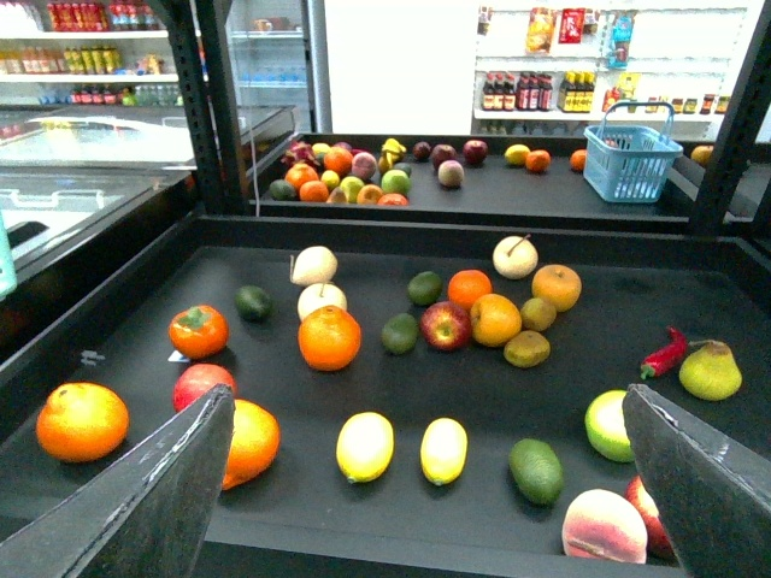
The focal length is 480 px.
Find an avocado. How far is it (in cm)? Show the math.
Position in the image: (536, 471)
Endpoints: (536, 438), (536, 505)
Apparent size = 505 - 438 = 67 px
Actual size ≈ 7.2 cm
Depth = focal length × actual size / apparent size = 480 × 7.2 / 67 = 51.6 cm
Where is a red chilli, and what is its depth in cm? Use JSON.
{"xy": [663, 352], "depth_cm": 72.7}
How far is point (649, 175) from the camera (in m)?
1.312
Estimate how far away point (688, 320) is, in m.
0.833
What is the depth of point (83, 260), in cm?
80.5
